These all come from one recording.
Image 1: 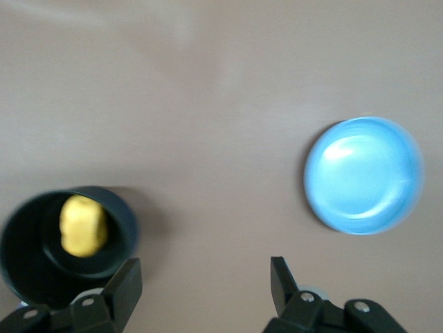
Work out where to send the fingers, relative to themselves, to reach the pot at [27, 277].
left 0.264 metres; down 0.119 metres; forward 0.202 metres
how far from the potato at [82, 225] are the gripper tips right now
~0.290 metres
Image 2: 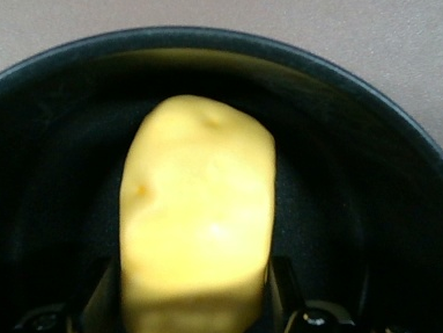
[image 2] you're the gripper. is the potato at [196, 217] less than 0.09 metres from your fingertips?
yes
